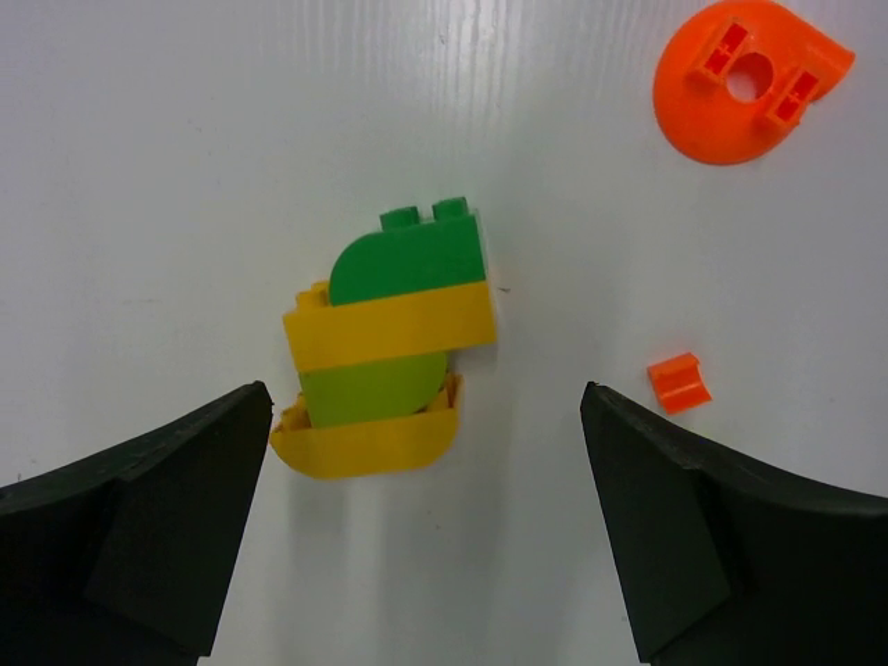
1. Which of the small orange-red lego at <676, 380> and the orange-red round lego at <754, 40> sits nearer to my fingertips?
Closest is the small orange-red lego.
